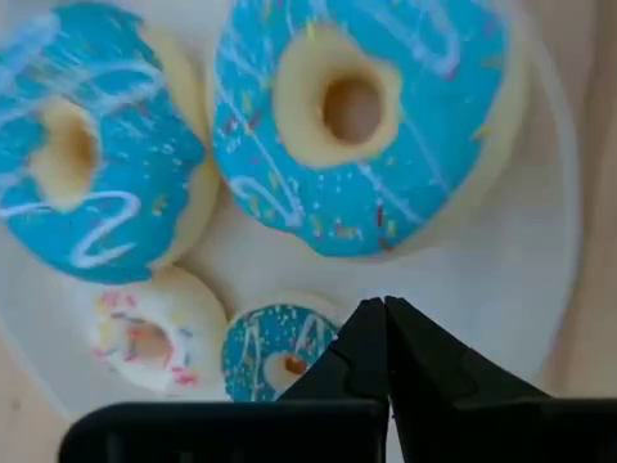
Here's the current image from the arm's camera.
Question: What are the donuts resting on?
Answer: A white plate

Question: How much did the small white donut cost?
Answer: Can't tell from the photo

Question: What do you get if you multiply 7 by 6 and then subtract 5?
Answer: Multiplying 7 by 6 and subtracting 5 gives 37.

Question: How far apart are point (531, 23) and the tiny blue donut located at (274, 354) in real space, point to point?
Answer: About 120 mm

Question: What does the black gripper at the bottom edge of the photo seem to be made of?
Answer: It seems to be made of black plastic.

Question: Checking: how far is the white plate located at (543, 259) from my camera right now?
Answer: About 111 mm

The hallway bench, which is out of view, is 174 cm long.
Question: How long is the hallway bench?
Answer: 174 cm

